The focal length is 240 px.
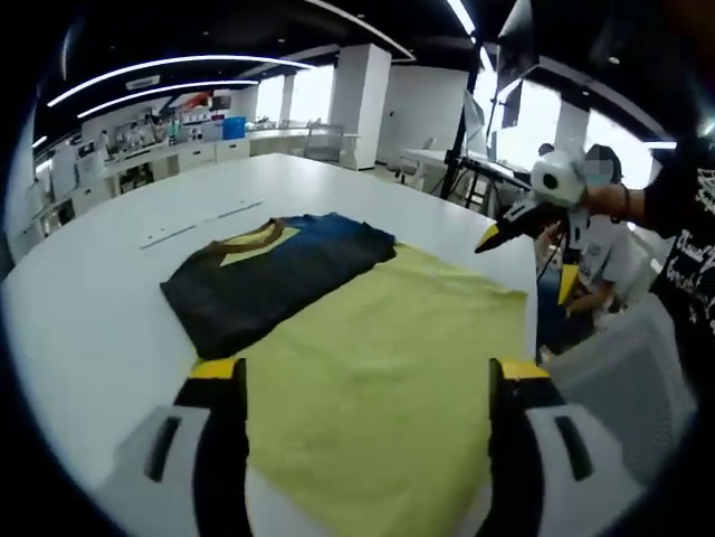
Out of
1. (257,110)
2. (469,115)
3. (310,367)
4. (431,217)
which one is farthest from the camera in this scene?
(257,110)

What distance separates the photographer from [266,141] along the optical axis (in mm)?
2599

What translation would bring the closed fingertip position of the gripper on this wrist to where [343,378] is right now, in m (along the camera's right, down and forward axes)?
(-0.017, 0.046, 0.063)

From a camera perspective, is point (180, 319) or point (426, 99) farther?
point (426, 99)

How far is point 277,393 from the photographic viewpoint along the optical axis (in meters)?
0.164

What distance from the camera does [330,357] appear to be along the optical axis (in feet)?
0.669

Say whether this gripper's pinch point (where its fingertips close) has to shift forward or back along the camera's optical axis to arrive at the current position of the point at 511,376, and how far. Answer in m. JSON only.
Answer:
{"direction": "back", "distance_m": 0.040}

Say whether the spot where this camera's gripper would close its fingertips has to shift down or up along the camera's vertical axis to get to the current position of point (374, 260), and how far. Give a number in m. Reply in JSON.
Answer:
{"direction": "up", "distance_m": 0.059}

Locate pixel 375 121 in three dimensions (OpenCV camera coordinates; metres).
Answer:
(0.189, -2.796, 3.996)

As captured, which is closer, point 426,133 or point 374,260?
point 374,260

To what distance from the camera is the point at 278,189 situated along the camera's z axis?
1.887ft

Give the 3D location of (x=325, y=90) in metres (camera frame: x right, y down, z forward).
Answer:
(-0.933, -4.054, 4.335)

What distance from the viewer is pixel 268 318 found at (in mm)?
225

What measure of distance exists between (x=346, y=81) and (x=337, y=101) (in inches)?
17.98

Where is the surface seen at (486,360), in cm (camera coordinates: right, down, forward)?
(12.9, 10.1, 21.7)

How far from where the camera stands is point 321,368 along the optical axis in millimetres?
193

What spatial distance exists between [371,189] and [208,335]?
58.2 centimetres

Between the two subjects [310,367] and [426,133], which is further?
[426,133]

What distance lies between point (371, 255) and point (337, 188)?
35.1cm

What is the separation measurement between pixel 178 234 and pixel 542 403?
1.680 feet

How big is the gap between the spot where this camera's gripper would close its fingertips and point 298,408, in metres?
0.086

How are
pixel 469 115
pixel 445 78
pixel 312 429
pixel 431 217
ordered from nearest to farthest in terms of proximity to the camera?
pixel 312 429 → pixel 431 217 → pixel 469 115 → pixel 445 78

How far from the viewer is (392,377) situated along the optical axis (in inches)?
7.66

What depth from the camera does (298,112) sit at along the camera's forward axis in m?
4.836

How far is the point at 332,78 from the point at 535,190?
5.794m

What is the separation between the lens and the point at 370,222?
467 millimetres

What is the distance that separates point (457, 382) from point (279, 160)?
1.012 meters
